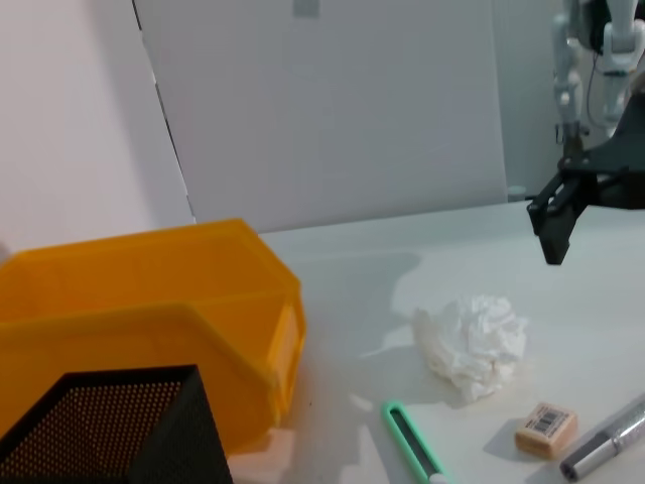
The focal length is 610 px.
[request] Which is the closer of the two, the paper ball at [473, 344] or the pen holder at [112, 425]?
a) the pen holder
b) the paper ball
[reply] a
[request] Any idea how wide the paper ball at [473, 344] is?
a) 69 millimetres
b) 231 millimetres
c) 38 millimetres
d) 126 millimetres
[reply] a
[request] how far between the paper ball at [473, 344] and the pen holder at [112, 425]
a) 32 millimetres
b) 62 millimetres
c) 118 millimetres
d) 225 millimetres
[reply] d
